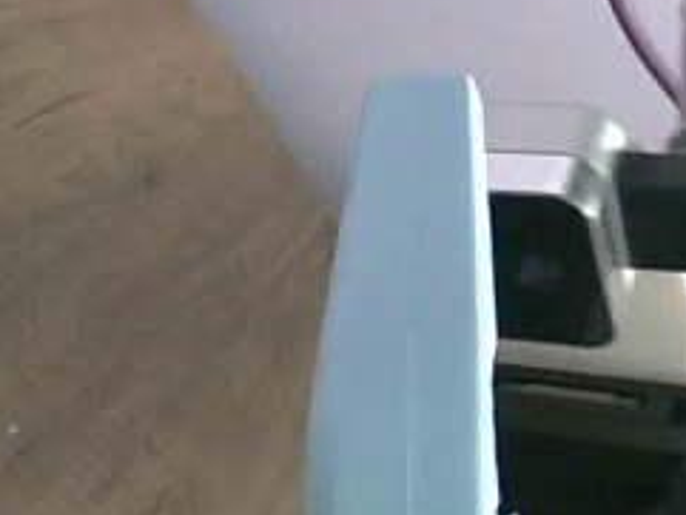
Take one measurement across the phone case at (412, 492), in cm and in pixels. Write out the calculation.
Physical size ≈ 1.2 cm
Endpoints: (305, 492), (496, 492)
Apparent size = 496 - 305 = 191 px
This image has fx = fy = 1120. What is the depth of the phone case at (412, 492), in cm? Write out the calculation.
Depth = focal length · physical size / apparent size = 1120 · 1.2 / 191 = 7.0 cm
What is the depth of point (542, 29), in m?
0.73
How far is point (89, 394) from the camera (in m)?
0.48
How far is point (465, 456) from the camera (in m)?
0.07
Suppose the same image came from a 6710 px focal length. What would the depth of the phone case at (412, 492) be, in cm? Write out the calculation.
Depth = focal length · physical size / apparent size = 6710 · 1.2 / 191 = 42.2 cm
